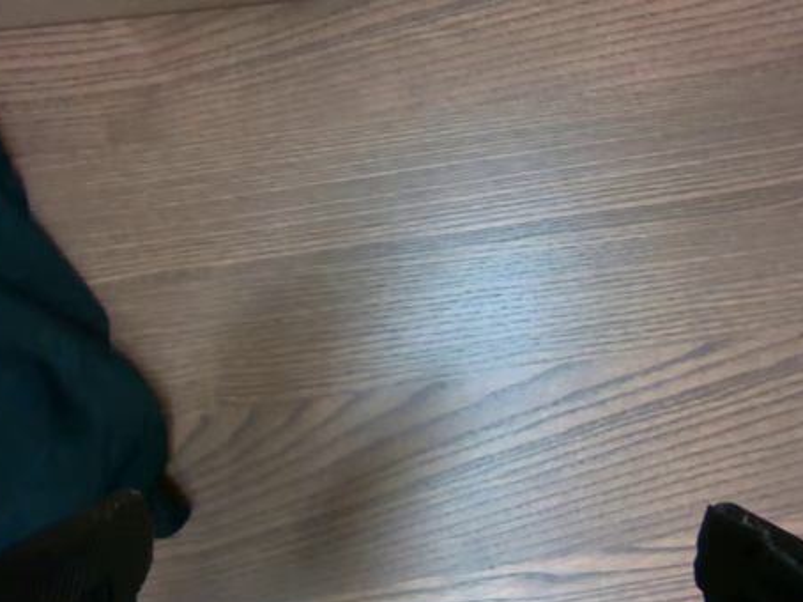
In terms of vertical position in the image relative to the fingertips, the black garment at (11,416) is further up.
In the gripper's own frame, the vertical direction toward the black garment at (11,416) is down.
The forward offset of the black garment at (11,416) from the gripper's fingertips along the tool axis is 18.7 cm.
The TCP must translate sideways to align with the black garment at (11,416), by 23.0 cm to the left.
